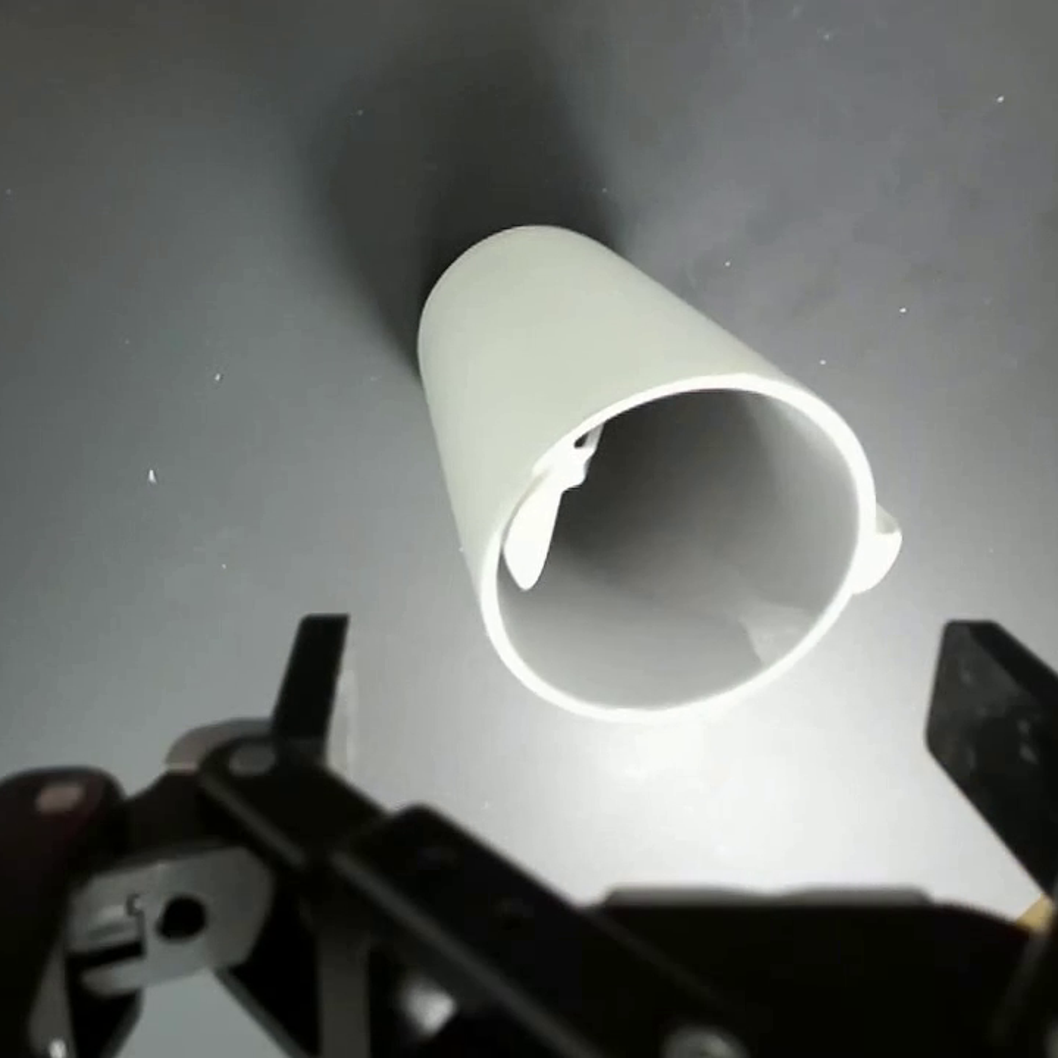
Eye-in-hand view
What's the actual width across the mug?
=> approx. 73 mm
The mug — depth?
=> approx. 283 mm
